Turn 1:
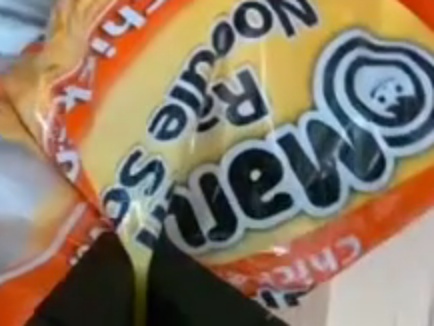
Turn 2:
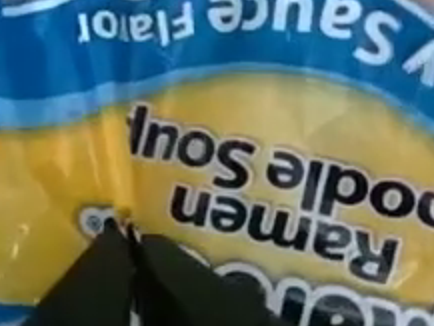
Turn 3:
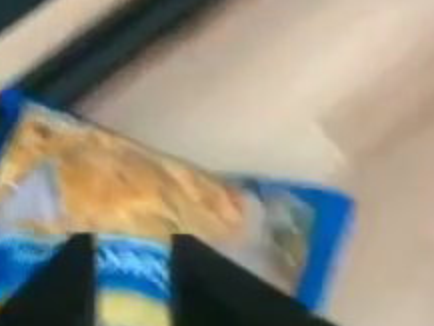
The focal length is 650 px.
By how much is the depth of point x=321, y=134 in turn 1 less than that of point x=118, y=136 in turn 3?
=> 0.152 m.
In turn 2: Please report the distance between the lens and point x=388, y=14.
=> 0.110 m.
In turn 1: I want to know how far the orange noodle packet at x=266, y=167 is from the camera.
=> 0.106 m.
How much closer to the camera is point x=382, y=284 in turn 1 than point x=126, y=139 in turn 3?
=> 0.054 m.
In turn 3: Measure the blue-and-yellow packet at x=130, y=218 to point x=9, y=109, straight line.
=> 0.074 m.
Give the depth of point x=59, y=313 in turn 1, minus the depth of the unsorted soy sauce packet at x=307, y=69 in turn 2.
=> -0.035 m.
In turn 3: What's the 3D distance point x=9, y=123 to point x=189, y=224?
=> 0.085 m.
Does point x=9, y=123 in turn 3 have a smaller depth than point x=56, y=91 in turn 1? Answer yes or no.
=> No.
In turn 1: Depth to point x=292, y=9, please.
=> 0.110 m.
